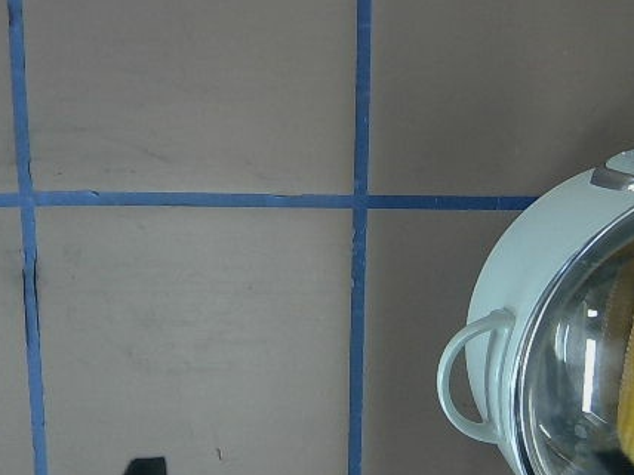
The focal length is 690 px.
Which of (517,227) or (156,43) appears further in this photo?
(156,43)

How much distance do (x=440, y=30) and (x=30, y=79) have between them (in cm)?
28.9

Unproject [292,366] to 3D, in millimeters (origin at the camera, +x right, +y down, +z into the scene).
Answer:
(-18, 96, 512)

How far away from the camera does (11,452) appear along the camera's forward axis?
53.2 centimetres

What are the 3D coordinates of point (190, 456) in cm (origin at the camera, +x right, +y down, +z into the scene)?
(-9.7, 16.7, 52.8)

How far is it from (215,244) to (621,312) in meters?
0.28

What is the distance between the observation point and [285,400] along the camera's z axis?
517 millimetres

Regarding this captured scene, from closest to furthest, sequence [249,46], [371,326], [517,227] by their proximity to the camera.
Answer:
[517,227] < [249,46] < [371,326]

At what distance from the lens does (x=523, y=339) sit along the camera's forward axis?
361 millimetres

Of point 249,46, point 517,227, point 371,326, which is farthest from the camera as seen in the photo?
point 371,326

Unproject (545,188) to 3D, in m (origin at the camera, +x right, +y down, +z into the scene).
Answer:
(0.162, -0.035, 0.484)

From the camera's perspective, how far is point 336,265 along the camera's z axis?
0.50 m

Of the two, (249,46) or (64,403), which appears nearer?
(249,46)

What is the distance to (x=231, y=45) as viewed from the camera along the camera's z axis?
473mm

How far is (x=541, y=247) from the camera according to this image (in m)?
0.39

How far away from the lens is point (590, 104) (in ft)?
1.55

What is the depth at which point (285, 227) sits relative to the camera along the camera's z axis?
494 mm

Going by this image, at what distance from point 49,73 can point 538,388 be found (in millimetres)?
381

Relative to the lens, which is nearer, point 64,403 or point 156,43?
point 156,43

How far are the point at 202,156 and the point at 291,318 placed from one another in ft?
0.44

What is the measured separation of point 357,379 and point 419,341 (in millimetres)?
55

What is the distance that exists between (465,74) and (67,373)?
0.36m

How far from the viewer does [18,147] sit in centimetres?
49.0
